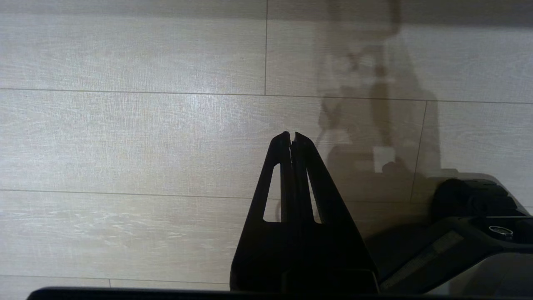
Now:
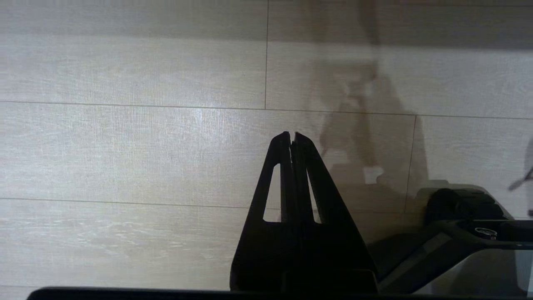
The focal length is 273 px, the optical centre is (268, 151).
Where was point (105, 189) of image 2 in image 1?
[100, 180]
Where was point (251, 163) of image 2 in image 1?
[250, 152]
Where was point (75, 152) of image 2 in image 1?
[66, 142]
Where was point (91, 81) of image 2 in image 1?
[78, 65]
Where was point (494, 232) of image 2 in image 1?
[510, 232]
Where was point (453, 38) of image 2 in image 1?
[472, 14]
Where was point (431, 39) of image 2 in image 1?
[448, 16]
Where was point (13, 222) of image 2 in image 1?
[7, 214]
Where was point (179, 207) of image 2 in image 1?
[176, 198]
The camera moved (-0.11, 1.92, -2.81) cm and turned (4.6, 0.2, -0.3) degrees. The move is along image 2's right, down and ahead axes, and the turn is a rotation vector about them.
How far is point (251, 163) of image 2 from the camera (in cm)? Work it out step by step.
Match in image 1: (250, 152)
Lens distortion: small
With the camera's turn undone = (250, 152) rotated by (-4.6, -0.2, 0.3) degrees = (249, 174)
Parallax in y = 174 - 163 = 11 px
Pixels from centre = 174 - 151 = 23 px
Depth = (focal length * move down - pixels from centre * move ahead) / parallax = (273 * 1.92 - 23 * (-2.81)) / 11 = (524.16 - (-64.63)) / 11 = 588.79 / 11 = 53.5 cm
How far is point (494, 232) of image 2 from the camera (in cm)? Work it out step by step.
Match in image 1: (510, 232)
Lens distortion: small
With the camera's turn undone = (510, 232) rotated by (-4.6, -0.2, 0.3) degrees = (515, 257)
Parallax in y = 257 - 232 = 25 px
Pixels from centre = 257 - 151 = 106 px
Depth = (focal length * move down - pixels from centre * move ahead) / parallax = (273 * 1.92 - 106 * (-2.81)) / 25 = (524.16 - (-297.86)) / 25 = 822.02 / 25 = 32.9 cm
